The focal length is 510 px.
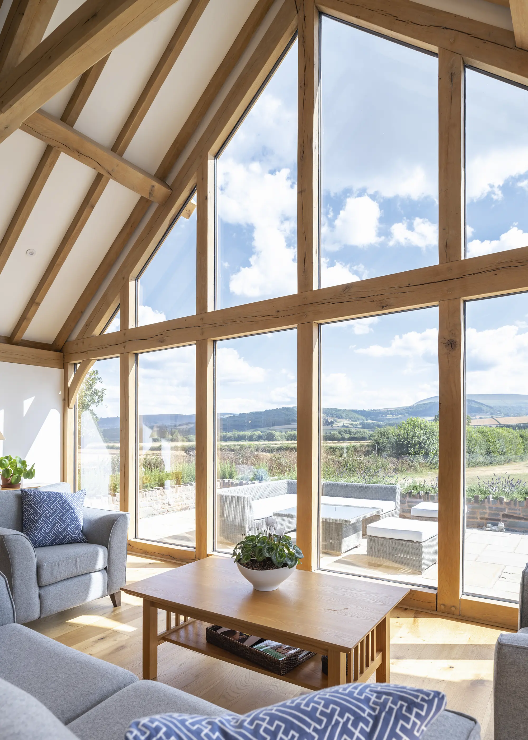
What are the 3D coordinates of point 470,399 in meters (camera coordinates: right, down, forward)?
(1.40, 0.20, 3.47)

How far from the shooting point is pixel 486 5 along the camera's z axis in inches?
135

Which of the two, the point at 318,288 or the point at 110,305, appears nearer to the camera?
the point at 318,288

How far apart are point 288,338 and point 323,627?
8.54 feet

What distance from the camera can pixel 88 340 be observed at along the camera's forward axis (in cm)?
600

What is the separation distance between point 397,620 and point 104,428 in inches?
153

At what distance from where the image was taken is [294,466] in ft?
13.9

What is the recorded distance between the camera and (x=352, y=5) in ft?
13.1

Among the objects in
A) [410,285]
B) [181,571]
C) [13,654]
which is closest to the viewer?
[13,654]

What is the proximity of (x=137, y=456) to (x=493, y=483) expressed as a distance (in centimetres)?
358

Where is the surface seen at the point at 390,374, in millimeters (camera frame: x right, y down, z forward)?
(946, 35, 3818)

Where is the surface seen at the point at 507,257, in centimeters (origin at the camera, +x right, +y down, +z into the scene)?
(155, -71, 325)

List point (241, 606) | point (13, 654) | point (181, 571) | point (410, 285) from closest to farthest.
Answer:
point (13, 654)
point (241, 606)
point (181, 571)
point (410, 285)

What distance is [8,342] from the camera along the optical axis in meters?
5.93

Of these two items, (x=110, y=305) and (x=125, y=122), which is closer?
(x=125, y=122)

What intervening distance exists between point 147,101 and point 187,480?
352 cm

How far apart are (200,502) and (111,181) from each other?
10.7 ft

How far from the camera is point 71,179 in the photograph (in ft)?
16.0

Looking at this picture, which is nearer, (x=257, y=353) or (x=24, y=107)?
(x=24, y=107)

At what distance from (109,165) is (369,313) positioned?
9.37 feet

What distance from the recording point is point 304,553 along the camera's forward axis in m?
3.97

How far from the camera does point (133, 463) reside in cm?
548

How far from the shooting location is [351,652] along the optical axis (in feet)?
6.49
